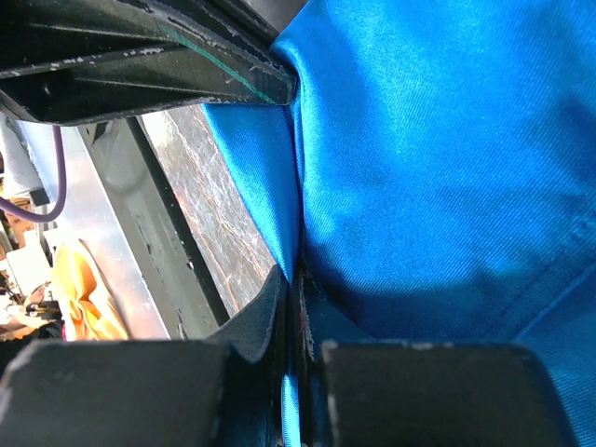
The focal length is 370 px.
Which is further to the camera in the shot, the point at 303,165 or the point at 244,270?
the point at 244,270

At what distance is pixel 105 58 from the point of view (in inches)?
3.81

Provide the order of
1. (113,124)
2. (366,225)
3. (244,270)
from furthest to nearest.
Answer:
(113,124)
(244,270)
(366,225)

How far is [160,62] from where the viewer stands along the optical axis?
0.344 ft

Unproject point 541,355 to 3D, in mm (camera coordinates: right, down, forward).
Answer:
(59, 32, 87)

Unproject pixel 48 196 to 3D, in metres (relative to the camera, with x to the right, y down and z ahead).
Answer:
(-0.446, -0.051, 0.649)

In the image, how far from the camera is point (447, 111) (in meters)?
0.085

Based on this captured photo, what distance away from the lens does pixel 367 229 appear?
10.6cm

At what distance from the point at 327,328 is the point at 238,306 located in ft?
0.465

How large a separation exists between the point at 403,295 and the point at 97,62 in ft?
0.351

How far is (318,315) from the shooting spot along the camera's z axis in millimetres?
94

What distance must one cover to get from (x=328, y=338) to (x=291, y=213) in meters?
0.051

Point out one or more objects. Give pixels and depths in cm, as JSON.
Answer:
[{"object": "napkin", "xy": [438, 168], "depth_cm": 9.1}]

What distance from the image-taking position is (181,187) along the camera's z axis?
0.223 metres

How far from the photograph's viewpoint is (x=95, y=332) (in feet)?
1.692

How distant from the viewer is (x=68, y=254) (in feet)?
1.860

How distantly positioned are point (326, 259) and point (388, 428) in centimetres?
8.7

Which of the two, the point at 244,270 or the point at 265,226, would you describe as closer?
the point at 265,226
